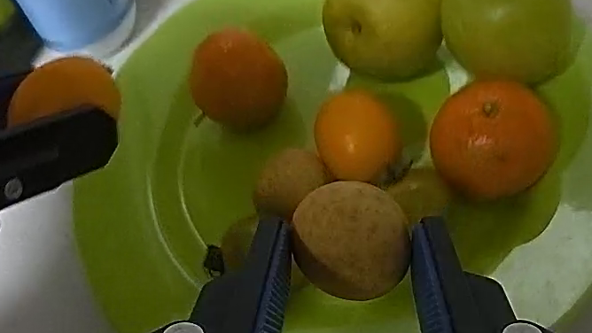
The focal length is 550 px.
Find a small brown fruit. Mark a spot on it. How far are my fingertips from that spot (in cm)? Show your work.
Where the fingertips would meet: pixel (354, 236), depth ≈ 12.9 cm
Small brown fruit: pixel (349, 229), depth ≈ 11.4 cm
Forward = object depth - fingertip depth = 11.4 - 12.9 = -1.5 cm
Right of the fingertips ≈ -0.1 cm
Down from the fingertips ≈ -0.6 cm
Total distance = √(forward² + right² + down²) = √((-1.5)² + (-0.1)² + (-0.6)²) = 1.6 cm
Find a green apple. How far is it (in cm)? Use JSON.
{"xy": [507, 14], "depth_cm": 18.3}
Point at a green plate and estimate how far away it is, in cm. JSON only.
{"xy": [176, 181], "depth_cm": 21.3}
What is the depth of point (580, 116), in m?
0.191
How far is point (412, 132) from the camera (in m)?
0.214
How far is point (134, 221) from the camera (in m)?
0.194
